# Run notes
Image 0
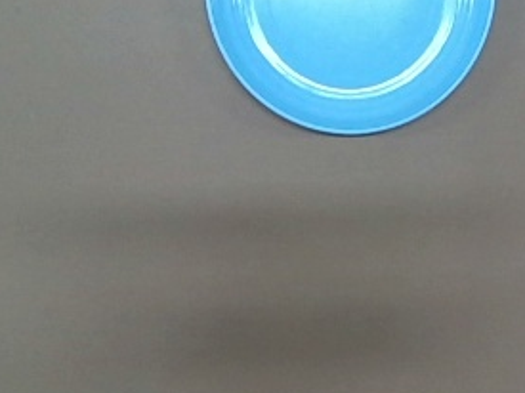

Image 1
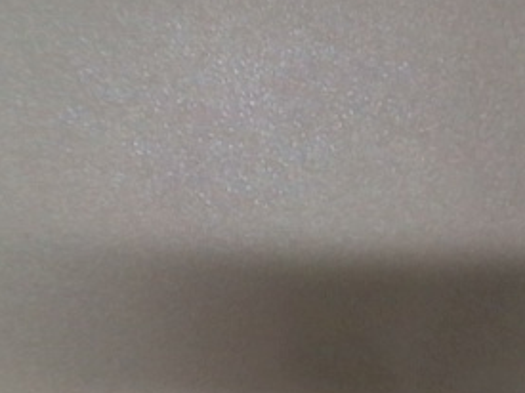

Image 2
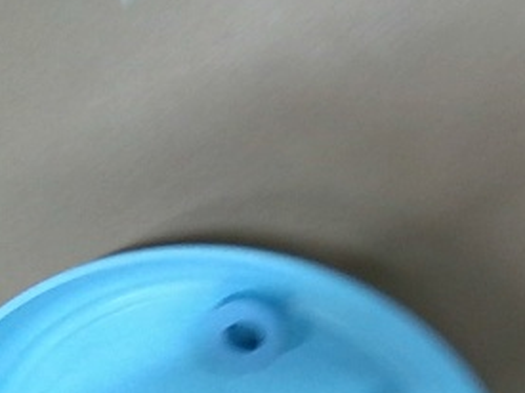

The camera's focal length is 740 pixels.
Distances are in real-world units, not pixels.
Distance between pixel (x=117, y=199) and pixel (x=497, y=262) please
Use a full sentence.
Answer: The actual distance between pixel (x=117, y=199) and pixel (x=497, y=262) is close to 12 cm.
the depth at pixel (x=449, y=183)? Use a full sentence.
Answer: The z-distance from the camera to pixel (x=449, y=183) is 23 cm.
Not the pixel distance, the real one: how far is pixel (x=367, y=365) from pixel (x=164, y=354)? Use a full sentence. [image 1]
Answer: The distance of pixel (x=367, y=365) from pixel (x=164, y=354) is about 4 cm.
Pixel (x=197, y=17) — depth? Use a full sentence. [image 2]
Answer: From where the picture was taken, pixel (x=197, y=17) is about 23 cm away.
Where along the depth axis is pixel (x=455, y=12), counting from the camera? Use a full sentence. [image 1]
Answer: The z-distance from the camera to pixel (x=455, y=12) is 15 cm.
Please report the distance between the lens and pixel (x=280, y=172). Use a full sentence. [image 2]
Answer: From the lens, pixel (x=280, y=172) is about 23 cm away.
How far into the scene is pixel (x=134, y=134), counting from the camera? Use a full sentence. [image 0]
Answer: Relative to the camera, pixel (x=134, y=134) sits at a depth of 55 cm.
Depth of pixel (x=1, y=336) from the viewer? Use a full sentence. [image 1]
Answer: From the look of it, pixel (x=1, y=336) is 16 cm from the camera.
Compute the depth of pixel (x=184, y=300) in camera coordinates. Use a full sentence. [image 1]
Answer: The depth at pixel (x=184, y=300) is 16 cm.
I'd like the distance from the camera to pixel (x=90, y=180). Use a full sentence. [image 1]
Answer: From the lens, pixel (x=90, y=180) is about 16 cm away.
